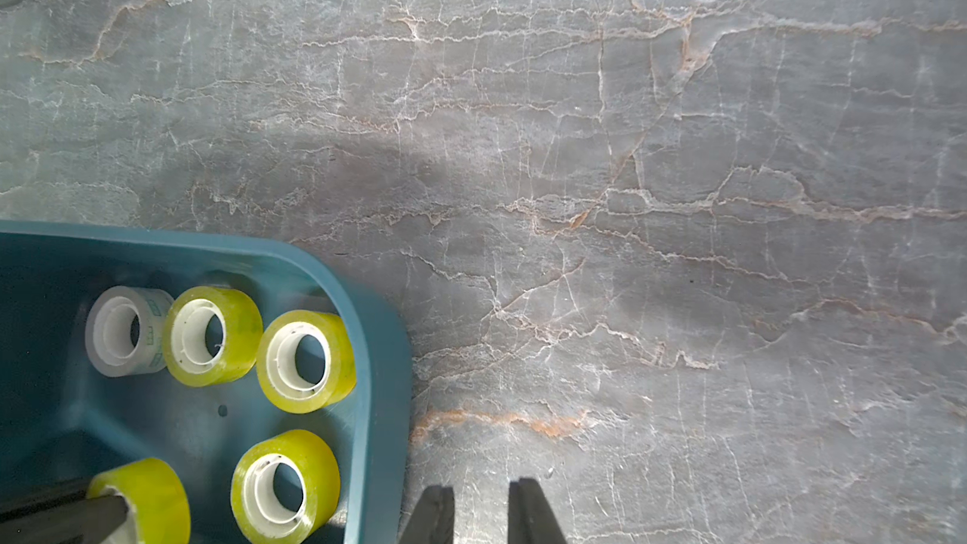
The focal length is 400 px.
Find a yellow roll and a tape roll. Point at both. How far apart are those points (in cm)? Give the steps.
Yellow roll: at (145, 543), depth ≈ 17.5 cm
Tape roll: at (272, 526), depth ≈ 19.5 cm
Offset in the image plane ≈ 4.6 cm
Depth offset = 19.5 - 17.5 = 2.0 cm
Total distance = √(offset in the image plane² + depth offset²) = √(4.6² + 2.0²) = 5.0 cm
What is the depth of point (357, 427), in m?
0.133
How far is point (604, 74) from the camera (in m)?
0.187
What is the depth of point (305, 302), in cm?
21.6
